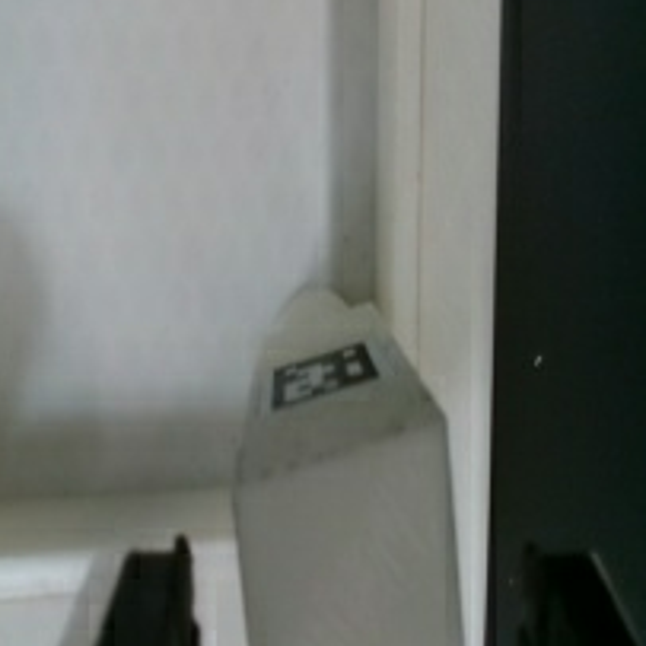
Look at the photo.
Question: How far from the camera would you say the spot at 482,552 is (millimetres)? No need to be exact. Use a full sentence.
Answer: The picture puts the spot at 482,552 at a depth of 145 mm.

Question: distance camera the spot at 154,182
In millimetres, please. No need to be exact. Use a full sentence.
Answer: The spot at 154,182 has a depth from the camera of 155 mm.

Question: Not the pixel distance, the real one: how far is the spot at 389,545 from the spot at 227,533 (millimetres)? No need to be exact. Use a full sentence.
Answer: Going straight from the spot at 389,545 to the spot at 227,533 covers 83 mm.

